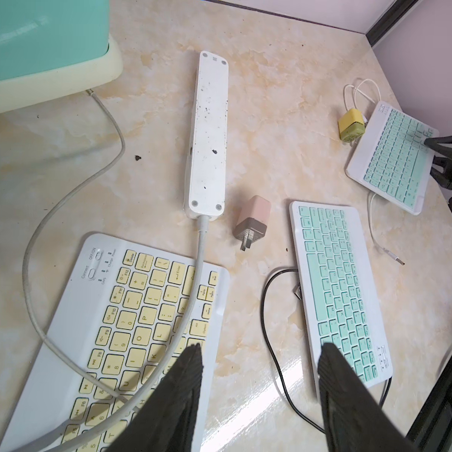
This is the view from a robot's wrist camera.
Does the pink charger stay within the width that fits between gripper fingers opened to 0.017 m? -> no
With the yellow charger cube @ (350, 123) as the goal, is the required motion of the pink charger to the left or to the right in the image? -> right
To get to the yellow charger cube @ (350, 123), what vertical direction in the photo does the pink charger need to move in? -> up
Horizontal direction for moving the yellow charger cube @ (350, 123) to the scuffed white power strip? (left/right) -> left
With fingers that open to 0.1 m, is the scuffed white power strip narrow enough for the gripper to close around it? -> yes
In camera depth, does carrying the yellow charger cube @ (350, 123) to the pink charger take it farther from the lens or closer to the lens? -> closer
